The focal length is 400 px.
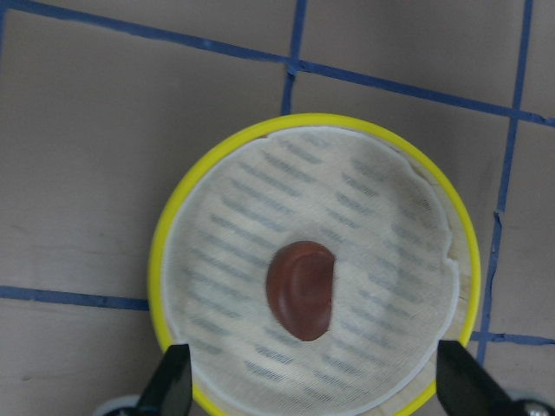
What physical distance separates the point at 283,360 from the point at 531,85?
384 millimetres

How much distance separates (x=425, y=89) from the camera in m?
0.404

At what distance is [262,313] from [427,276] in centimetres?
13.0

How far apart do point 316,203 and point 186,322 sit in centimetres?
12.6

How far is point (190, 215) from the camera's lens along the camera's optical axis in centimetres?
27.7

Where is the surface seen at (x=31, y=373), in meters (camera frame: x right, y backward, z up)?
(-0.213, -0.344, -0.141)

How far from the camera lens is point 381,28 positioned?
15.51 inches

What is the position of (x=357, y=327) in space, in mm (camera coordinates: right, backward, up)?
(60, -312, -91)

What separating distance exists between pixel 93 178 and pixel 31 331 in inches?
5.53

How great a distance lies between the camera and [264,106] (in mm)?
373

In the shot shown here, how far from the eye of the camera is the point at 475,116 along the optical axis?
1.366 ft

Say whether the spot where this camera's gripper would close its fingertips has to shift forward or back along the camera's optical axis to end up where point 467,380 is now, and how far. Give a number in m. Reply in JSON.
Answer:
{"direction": "back", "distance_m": 0.038}

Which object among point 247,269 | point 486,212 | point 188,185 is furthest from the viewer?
point 486,212

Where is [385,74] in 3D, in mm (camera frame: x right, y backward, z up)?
(104, -396, 133)

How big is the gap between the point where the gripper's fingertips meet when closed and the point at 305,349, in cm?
14.9

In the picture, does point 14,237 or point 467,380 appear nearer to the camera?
point 467,380

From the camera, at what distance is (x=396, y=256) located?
1.015 feet

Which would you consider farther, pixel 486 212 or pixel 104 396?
pixel 486 212

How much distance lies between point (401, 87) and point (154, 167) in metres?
0.250

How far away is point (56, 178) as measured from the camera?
342 millimetres

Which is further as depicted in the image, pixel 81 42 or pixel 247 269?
pixel 81 42

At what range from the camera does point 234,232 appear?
29.0cm

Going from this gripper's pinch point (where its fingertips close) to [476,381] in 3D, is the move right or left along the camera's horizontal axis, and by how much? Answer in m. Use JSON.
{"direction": "right", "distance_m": 0.046}

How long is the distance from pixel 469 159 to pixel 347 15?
7.53 inches

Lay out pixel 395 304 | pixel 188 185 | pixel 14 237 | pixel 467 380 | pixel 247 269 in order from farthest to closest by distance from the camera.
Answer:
pixel 14 237 > pixel 395 304 > pixel 247 269 > pixel 188 185 > pixel 467 380

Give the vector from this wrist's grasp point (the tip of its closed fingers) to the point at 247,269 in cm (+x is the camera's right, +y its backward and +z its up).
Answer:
(-3.6, -13.4, 1.4)

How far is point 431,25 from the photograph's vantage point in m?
0.404
